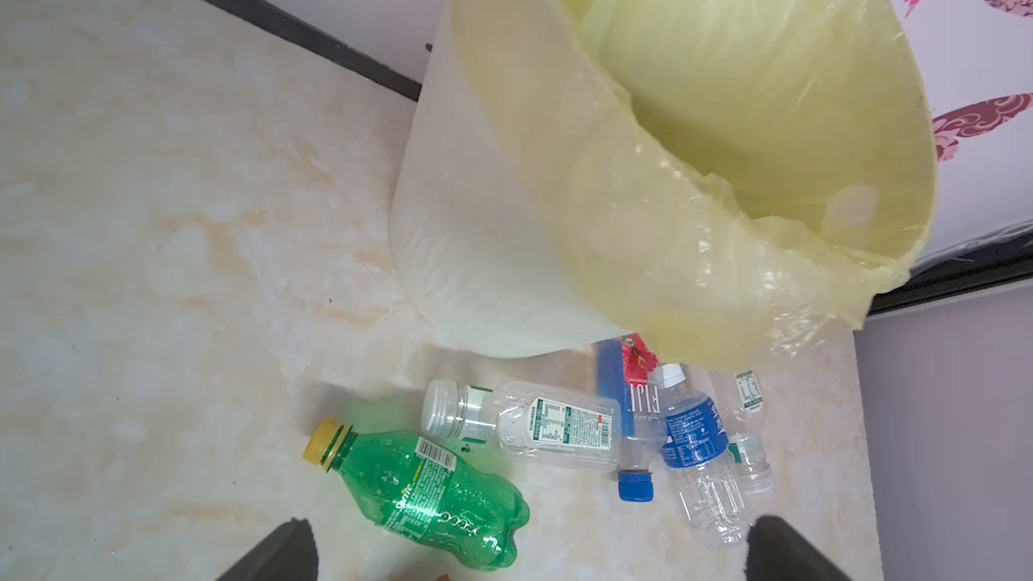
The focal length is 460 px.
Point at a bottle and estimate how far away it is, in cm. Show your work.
Location: (458, 509)
Edge pixels: (312, 436), (513, 537)
Size in pixels = sqrt((513 - 312)^2 + (537 - 436)^2) = 225 px
True size ≈ 15.5 cm
Distance = focal length * true size / size in pixels = 460 * 15.5 / 225 = 31.7 cm
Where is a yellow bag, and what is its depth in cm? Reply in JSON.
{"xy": [682, 49], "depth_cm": 36.2}
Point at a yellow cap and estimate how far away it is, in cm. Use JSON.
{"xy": [330, 432], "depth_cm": 31.2}
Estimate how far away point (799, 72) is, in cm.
31.5
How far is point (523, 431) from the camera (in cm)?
35.6
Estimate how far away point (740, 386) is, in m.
0.466
